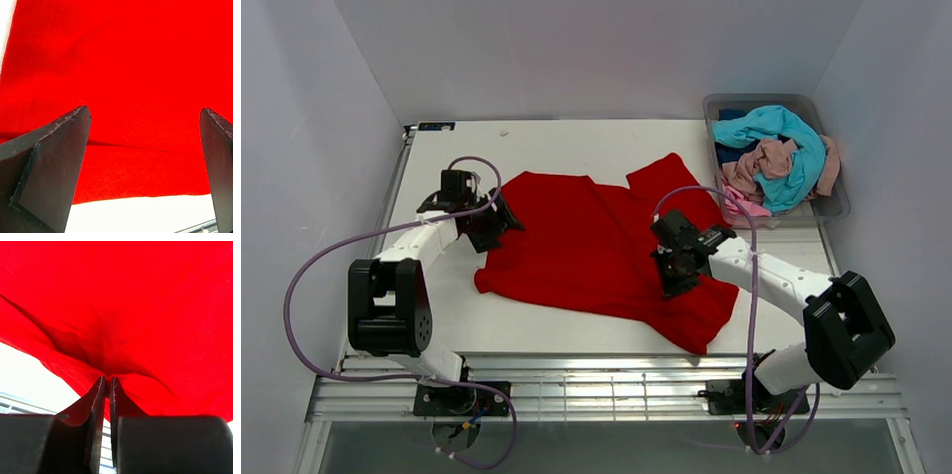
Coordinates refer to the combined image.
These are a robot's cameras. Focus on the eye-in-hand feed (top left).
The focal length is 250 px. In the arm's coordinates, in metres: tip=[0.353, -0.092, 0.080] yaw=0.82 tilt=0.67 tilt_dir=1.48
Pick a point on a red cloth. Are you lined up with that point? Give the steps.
Red cloth: at (163, 32)
Where the gripper would land, going straight down: (103, 73)
Gap right in the image ≈ 0.056 m
Gap up in the image ≈ 0.025 m
Image right, in the arm's axes = (cos(yaw), sin(yaw)) = (cos(0.82), sin(0.82)) = (0.682, 0.731)
Image up, in the arm's axes = (-sin(yaw), cos(yaw)) = (-0.731, 0.682)
Move = gap right × image right + gap up × image up = 0.056 × (0.682, 0.731) + 0.025 × (-0.731, 0.682) = (0.020, 0.058) m
New position = tip + move = (0.353, -0.092) + (0.020, 0.058) = (0.373, -0.034) m
Distance to move = √(0.020² + 0.058²) = 0.061 m
Lined up (within 0.02 m)? 0.061 ≥ 0.02, so no
